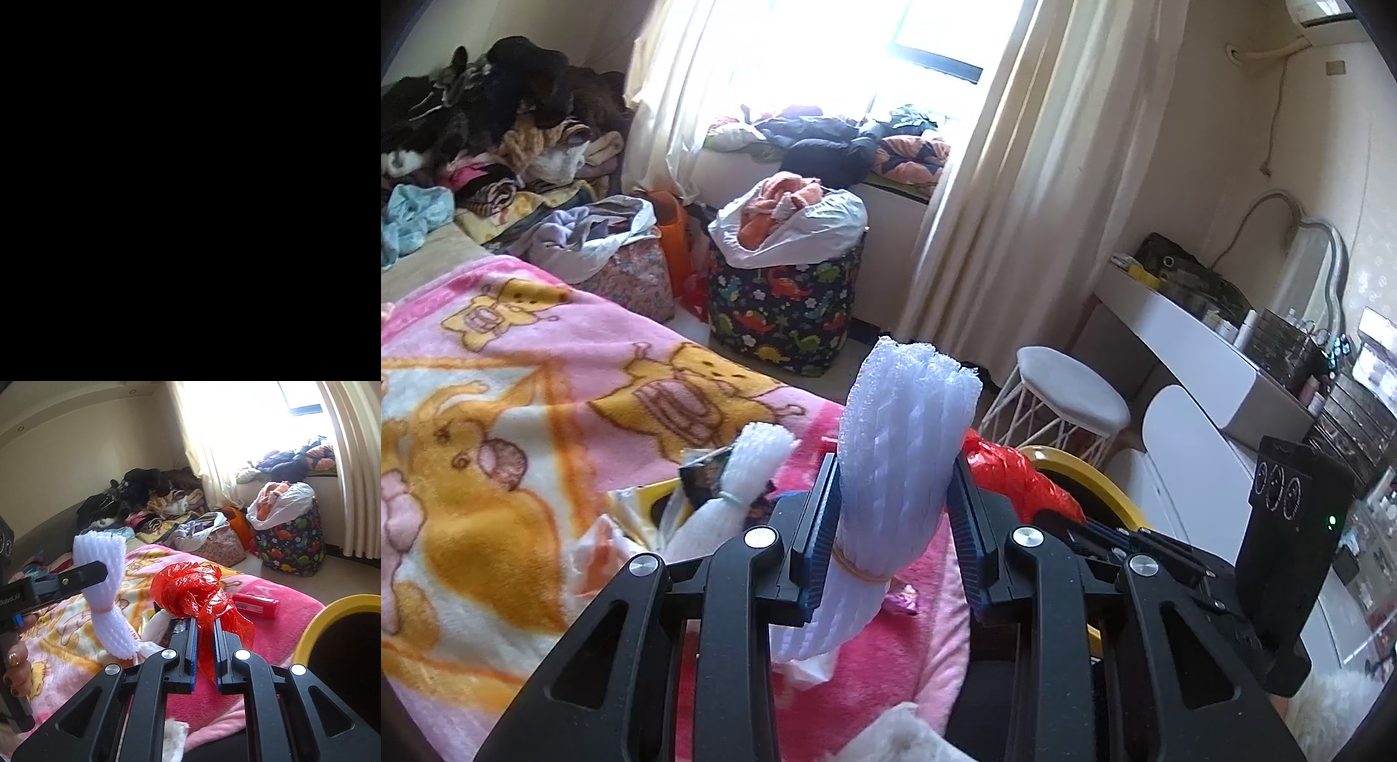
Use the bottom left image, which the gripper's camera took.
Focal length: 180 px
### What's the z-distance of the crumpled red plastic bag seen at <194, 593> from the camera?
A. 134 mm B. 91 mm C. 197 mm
A.

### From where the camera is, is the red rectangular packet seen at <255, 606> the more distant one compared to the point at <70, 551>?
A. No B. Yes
A.

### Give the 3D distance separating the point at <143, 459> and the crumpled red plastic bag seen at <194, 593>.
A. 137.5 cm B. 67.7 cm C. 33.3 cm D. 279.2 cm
D.

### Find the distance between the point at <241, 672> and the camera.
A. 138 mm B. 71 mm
B.

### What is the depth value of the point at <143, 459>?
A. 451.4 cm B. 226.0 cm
B.

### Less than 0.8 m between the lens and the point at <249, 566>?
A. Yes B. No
B.

